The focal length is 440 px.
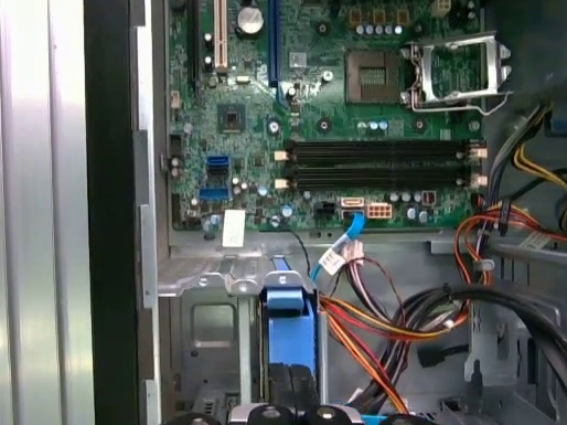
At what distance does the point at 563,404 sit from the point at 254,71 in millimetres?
301

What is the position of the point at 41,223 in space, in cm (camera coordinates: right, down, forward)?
(-19.8, 0.9, 34.6)

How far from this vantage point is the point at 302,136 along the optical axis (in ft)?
1.114

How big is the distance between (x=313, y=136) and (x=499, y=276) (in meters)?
0.174

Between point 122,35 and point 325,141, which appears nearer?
point 122,35

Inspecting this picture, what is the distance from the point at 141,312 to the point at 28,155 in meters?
0.235

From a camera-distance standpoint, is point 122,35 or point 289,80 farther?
point 289,80

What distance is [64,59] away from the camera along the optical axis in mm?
344

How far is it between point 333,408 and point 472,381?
236 millimetres

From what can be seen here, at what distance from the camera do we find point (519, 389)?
0.312 metres

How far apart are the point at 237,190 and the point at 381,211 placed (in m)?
0.110

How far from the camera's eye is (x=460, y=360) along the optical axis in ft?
1.201

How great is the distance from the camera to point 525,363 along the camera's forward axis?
356 millimetres

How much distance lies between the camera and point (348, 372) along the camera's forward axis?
35.8cm

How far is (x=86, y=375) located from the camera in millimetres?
351

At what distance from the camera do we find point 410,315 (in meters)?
0.311

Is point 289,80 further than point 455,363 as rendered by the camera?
No

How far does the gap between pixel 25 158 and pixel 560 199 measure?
439 mm

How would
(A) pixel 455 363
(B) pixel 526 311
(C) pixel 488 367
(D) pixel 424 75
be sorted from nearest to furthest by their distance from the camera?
(B) pixel 526 311
(C) pixel 488 367
(D) pixel 424 75
(A) pixel 455 363

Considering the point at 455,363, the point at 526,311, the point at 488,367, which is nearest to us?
the point at 526,311

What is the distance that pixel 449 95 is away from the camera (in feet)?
1.096

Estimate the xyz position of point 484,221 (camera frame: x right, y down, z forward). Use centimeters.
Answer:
(15.4, 0.7, 33.9)

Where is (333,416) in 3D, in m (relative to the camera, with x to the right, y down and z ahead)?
(0.013, 0.053, 0.113)
